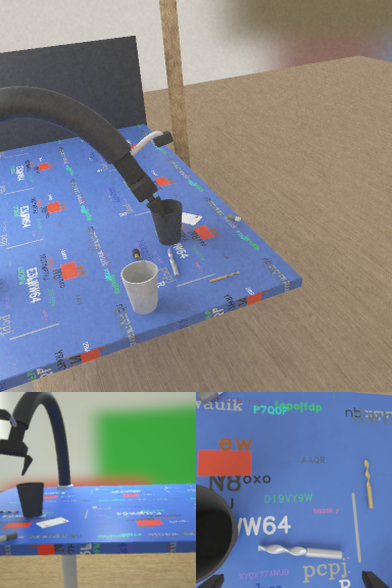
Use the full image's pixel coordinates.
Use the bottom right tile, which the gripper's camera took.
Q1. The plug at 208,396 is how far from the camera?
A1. 32.7 centimeters

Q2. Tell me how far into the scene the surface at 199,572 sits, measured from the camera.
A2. 21.7 centimeters

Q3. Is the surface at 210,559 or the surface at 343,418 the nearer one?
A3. The surface at 210,559

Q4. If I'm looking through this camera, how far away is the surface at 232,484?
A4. 31.7 centimeters

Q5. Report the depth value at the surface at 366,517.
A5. 32.6 centimeters

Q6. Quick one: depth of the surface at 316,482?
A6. 33.0 centimeters

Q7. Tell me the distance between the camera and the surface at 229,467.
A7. 32.2 centimeters

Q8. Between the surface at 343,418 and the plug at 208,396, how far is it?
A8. 20.9 centimeters

